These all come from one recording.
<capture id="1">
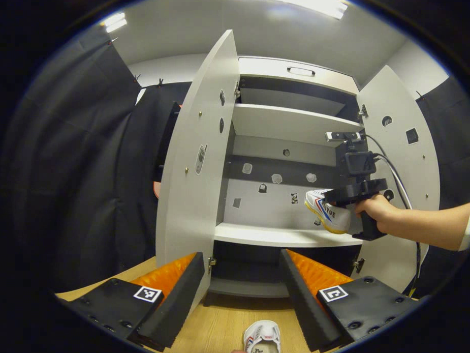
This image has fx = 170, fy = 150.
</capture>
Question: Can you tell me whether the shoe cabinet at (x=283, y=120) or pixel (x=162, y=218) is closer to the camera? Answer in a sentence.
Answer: The nearer one is pixel (x=162, y=218).

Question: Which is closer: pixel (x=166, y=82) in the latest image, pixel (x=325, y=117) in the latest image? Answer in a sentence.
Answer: It's pixel (x=325, y=117) in the latest image.

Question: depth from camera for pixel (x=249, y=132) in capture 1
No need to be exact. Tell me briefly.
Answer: Depth: 68 cm.

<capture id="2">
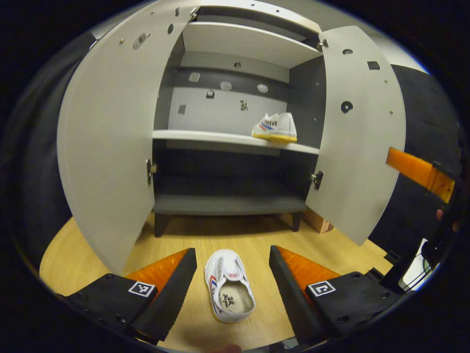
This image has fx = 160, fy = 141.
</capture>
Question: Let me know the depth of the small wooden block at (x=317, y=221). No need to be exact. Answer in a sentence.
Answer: The small wooden block at (x=317, y=221) sits about 51 cm away.

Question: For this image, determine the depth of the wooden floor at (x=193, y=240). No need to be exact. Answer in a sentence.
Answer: It's 42 cm away.

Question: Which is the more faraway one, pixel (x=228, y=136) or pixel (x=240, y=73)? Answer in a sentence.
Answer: It would be pixel (x=240, y=73).

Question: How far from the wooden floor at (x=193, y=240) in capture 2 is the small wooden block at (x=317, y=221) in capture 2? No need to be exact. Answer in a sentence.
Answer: It's about 44 cm.

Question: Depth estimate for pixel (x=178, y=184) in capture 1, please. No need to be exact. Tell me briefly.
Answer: About 19 cm from the camera.

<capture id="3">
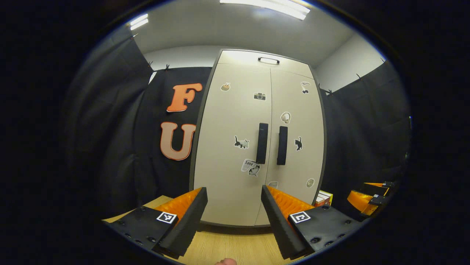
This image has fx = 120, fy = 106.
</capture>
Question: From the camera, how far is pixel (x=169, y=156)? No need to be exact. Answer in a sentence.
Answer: It's about 82 cm away.

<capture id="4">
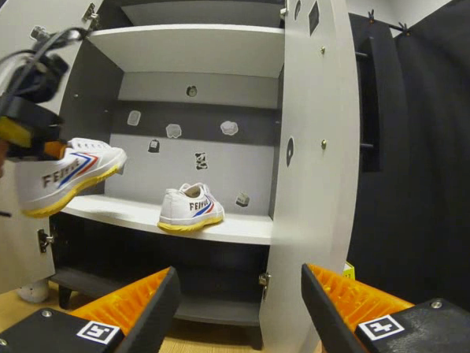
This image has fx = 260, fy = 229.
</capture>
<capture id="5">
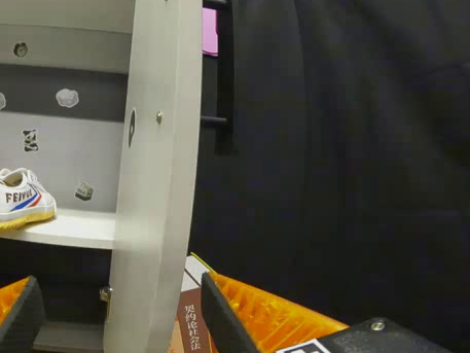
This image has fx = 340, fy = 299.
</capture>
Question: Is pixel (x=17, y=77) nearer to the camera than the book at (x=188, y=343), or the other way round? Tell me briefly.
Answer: The book at (x=188, y=343).

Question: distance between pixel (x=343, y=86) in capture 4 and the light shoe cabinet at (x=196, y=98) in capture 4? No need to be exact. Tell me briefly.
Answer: Best guess: 61 cm.

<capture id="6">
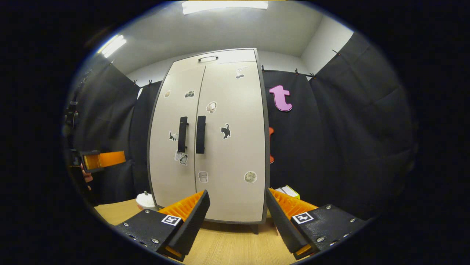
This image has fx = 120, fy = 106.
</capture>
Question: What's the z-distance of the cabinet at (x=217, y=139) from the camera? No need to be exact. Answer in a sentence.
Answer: It's about 39 cm away.

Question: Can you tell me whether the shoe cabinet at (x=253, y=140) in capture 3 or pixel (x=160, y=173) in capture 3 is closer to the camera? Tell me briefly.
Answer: The shoe cabinet at (x=253, y=140) in capture 3.

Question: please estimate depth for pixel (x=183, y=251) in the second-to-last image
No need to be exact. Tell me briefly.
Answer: Looks like 17 cm.

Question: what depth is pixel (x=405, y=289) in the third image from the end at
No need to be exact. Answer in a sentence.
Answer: Pixel (x=405, y=289) in the third image from the end sits about 69 cm away.

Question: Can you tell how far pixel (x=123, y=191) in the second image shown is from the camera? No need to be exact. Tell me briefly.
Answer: Somewhere near 20 cm.

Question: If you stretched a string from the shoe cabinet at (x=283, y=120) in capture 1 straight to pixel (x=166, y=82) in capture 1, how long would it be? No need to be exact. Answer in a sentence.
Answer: I'd say 116 cm.

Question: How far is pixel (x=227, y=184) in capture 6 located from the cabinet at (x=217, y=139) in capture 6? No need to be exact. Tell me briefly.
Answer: Close to 17 cm.

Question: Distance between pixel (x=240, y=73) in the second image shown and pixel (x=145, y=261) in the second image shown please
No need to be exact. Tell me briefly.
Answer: Best guess: 82 cm.

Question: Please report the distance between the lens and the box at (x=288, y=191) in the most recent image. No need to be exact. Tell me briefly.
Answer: Somewhere near 44 cm.

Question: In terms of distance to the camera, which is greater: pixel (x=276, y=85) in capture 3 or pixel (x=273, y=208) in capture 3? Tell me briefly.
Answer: Looks like pixel (x=276, y=85) in capture 3.

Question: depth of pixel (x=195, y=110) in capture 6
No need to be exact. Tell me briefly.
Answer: Maybe 42 cm.

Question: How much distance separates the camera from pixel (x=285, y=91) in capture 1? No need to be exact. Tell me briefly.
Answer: Estimated at 57 cm.

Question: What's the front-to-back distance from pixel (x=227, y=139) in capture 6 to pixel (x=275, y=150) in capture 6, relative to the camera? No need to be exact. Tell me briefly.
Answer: Close to 40 cm.

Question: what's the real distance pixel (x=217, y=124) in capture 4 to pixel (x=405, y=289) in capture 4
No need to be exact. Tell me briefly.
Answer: About 95 cm apart.

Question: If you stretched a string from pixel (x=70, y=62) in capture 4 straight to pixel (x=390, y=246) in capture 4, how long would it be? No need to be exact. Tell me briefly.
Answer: Looks like 115 cm.

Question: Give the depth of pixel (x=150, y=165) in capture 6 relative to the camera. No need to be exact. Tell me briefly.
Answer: Looks like 41 cm.

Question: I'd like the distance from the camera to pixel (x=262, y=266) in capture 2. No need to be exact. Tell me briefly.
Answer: Maybe 35 cm.

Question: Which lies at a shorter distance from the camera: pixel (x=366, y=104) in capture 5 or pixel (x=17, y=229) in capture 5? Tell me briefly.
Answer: Pixel (x=17, y=229) in capture 5.

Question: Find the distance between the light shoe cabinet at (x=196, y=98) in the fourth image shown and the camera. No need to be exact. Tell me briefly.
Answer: 70 cm or so.

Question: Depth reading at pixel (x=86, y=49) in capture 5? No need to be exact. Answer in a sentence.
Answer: It's about 61 cm away.

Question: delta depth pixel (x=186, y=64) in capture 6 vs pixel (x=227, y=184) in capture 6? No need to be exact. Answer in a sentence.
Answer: The gap is 14 cm.

